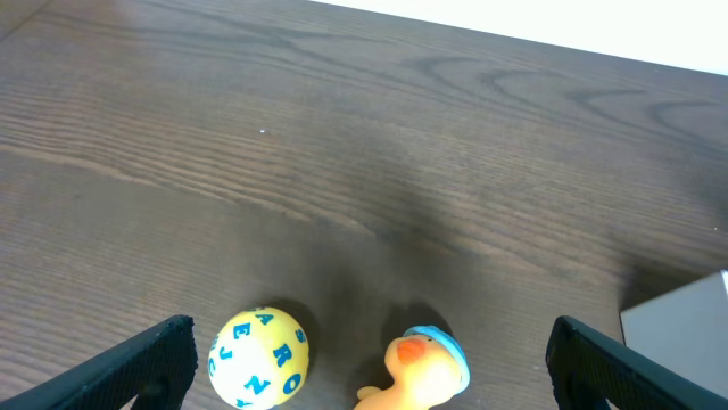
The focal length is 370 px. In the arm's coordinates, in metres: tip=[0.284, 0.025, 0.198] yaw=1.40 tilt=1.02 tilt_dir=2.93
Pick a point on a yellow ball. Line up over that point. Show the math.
Yellow ball: pixel (258, 352)
Spot straight below the gripper: (346, 403)
Error right in the image ≈ -0.057 m
Error up in the image ≈ 0.022 m
Image right, in the arm's axes = (cos(yaw), sin(yaw)) = (cos(1.40), sin(1.40)) = (0.170, 0.985)
Image up, in the arm's axes = (-sin(yaw), cos(yaw)) = (-0.985, 0.170)
Move = error right × image right + error up × image up = -0.057 × (0.170, 0.985) + 0.022 × (-0.985, 0.170) = (-0.031, -0.052) m
New position = tip + move = (0.284, 0.025) + (-0.031, -0.052) = (0.253, -0.027) m
Length of the move = √((-0.031)² + (-0.052)²) = 0.061 m
Lined up before the move (within 0.02 m)? 0.061 ≥ 0.02, so no
